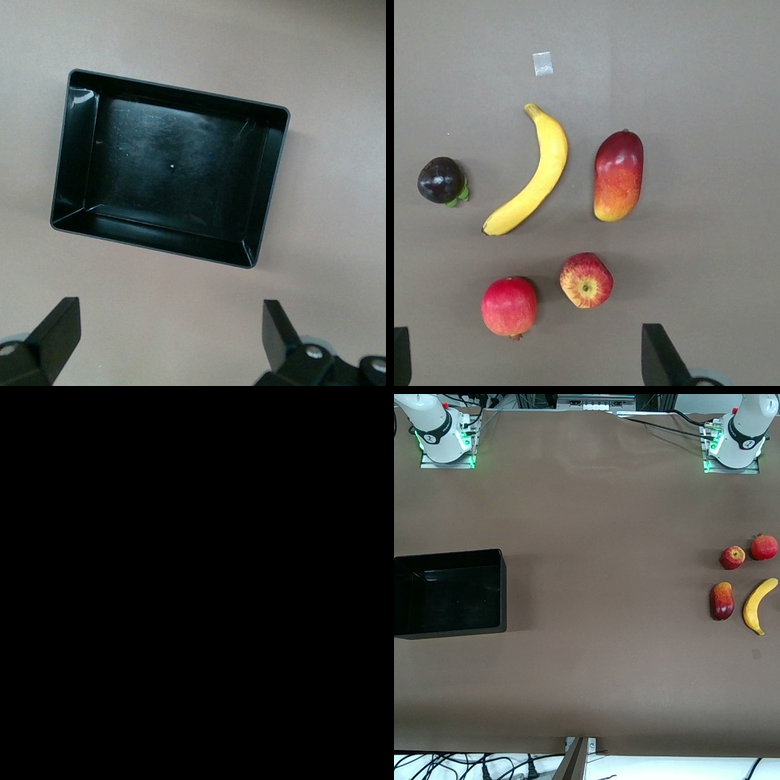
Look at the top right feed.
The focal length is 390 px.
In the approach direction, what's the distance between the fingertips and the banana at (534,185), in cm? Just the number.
36.3
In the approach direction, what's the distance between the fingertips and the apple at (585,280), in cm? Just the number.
34.0
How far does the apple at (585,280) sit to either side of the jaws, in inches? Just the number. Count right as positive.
+2.0
